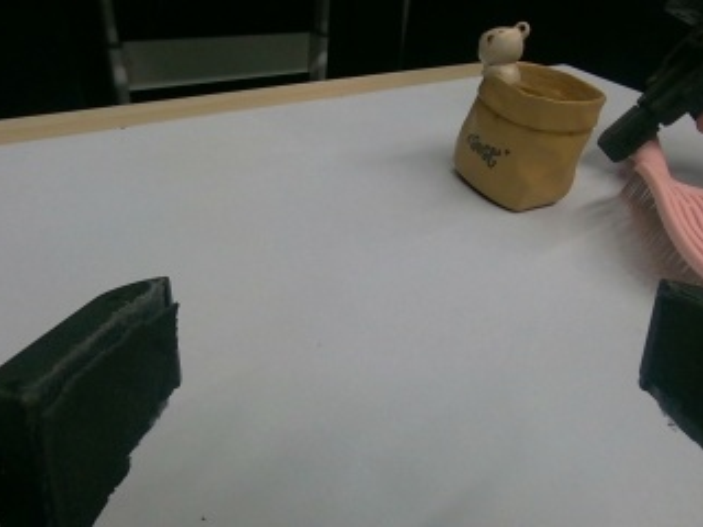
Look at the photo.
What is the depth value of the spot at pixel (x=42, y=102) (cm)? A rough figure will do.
About 122 cm.
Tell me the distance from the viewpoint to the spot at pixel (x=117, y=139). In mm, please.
About 341 mm.
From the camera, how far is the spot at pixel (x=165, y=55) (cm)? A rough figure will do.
About 152 cm.
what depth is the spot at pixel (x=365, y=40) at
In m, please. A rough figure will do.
About 2.02 m.
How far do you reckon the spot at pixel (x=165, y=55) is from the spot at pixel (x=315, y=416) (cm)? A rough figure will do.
About 162 cm.
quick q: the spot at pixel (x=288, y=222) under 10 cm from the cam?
No.
